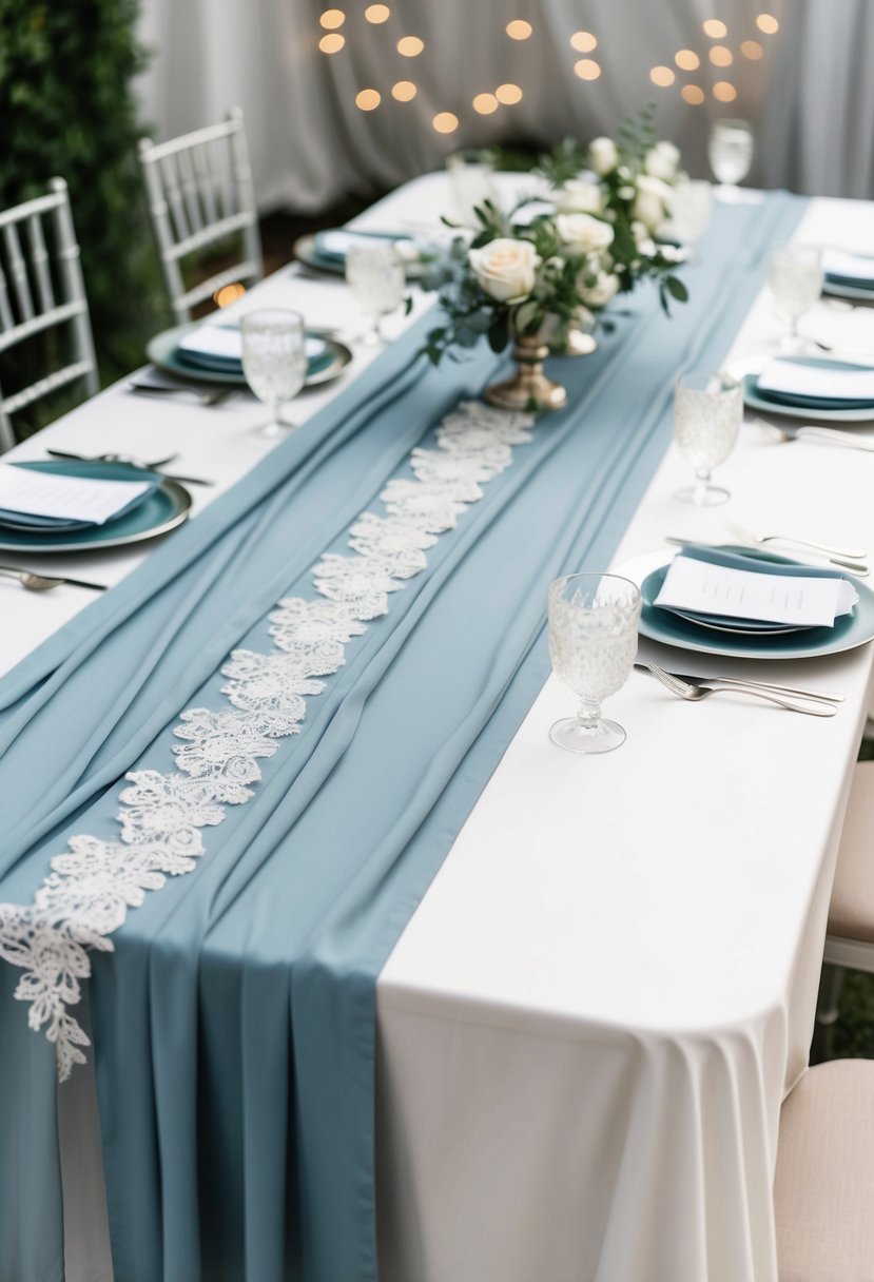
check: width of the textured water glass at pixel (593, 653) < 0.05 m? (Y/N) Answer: N.
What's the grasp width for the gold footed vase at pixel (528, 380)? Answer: 0.10 m.
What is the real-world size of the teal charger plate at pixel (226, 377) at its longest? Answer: 0.26 m.
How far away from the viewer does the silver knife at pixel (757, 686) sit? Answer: 2.06 m.
